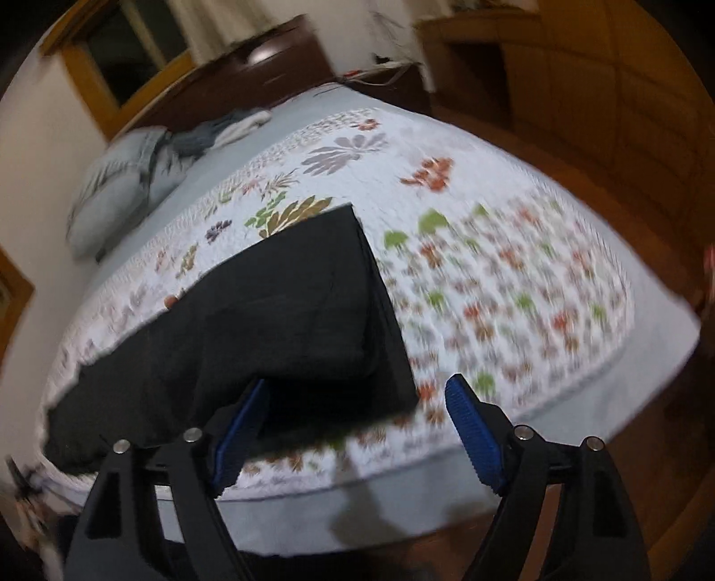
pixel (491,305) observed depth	176 mm
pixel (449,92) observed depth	1446 mm
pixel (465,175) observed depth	275 mm
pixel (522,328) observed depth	158 mm
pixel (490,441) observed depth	70 mm
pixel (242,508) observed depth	174 mm
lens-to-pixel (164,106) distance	1164 mm
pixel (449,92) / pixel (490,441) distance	2175 mm
